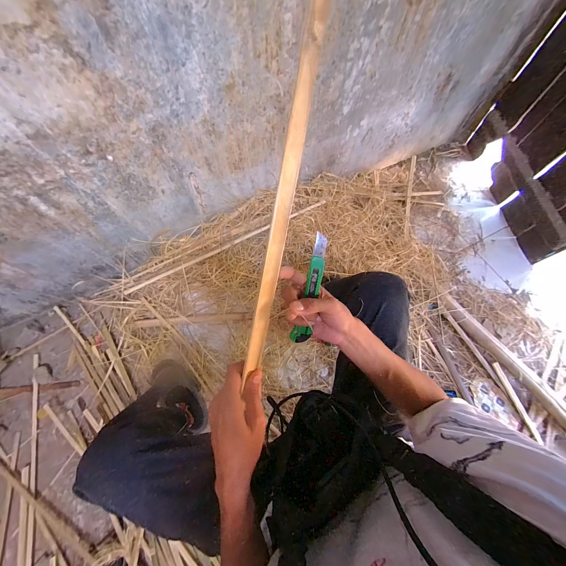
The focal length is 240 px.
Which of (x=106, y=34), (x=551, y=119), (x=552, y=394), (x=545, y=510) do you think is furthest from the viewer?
(x=551, y=119)

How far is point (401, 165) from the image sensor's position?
133.9cm

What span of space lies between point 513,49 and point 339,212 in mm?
1031

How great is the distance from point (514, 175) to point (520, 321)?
0.709 m

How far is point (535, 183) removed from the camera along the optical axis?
109.0 centimetres

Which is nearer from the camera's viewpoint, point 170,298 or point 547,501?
point 547,501

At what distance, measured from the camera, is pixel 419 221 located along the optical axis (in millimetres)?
1237

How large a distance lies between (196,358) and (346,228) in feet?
2.669

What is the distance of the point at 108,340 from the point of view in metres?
0.958

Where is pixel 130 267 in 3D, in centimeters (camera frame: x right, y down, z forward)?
(-64.8, -6.4, 101.1)

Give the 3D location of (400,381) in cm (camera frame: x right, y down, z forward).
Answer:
(19.7, 16.7, 40.4)

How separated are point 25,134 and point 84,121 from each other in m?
0.124

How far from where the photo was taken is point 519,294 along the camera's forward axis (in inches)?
41.76

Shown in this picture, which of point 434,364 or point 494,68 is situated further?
point 494,68

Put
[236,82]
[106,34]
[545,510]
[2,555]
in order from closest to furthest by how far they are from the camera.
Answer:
[545,510], [106,34], [236,82], [2,555]

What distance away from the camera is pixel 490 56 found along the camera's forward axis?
3.377ft

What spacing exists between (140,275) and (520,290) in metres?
1.670

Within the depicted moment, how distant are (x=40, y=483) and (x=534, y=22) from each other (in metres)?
2.503

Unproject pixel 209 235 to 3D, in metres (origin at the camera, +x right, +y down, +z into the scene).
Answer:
(-0.320, -0.205, 1.031)

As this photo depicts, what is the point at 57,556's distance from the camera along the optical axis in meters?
0.717

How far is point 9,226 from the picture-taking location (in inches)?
26.56

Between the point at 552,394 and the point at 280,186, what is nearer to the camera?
the point at 280,186

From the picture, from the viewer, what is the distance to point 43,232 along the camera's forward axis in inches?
28.90
